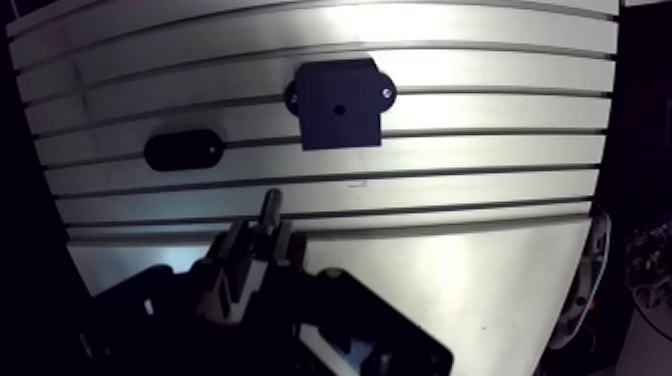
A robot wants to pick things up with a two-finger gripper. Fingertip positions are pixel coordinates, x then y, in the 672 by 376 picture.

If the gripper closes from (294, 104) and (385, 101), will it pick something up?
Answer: Yes

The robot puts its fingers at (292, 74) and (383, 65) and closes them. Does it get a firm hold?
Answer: Yes

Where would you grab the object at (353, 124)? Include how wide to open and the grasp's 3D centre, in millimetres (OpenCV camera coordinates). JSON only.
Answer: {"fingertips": [[294, 104], [385, 99]], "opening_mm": 90, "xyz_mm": [8, -94, 366]}

